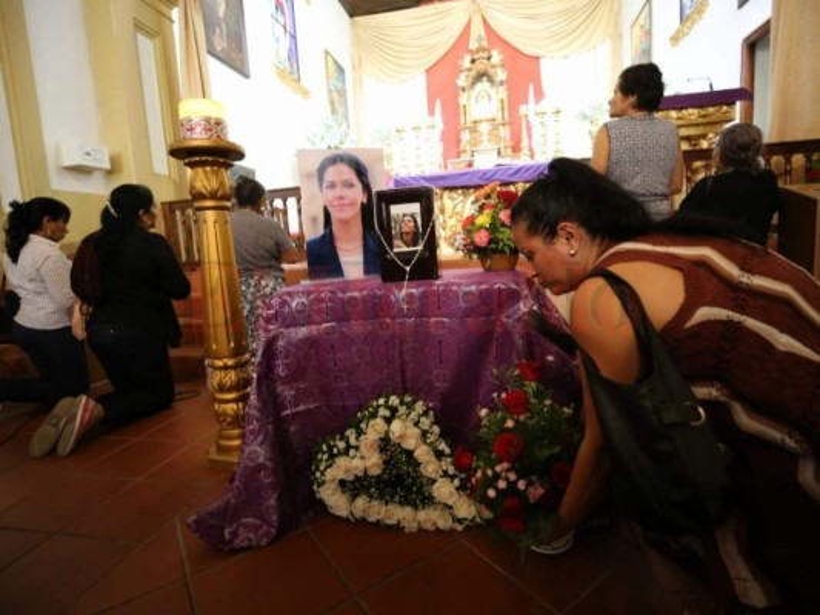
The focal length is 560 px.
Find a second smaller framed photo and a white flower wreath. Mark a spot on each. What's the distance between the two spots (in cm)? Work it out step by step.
Second smaller framed photo: at (406, 234), depth ≈ 169.9 cm
White flower wreath: at (393, 469), depth ≈ 167.8 cm
Difference in the image plane ≈ 70.5 cm
Depth difference = 169.9 - 167.8 = 2.1 cm
Straight-line distance = √(difference in the image plane² + depth difference²) = √(70.5² + 2.1²) = 70.5 cm
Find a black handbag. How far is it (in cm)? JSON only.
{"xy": [659, 435], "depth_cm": 98.6}
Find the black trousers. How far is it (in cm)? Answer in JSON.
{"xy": [133, 372], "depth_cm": 282.4}
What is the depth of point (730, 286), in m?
1.06
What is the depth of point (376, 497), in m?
1.69
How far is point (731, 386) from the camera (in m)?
1.08
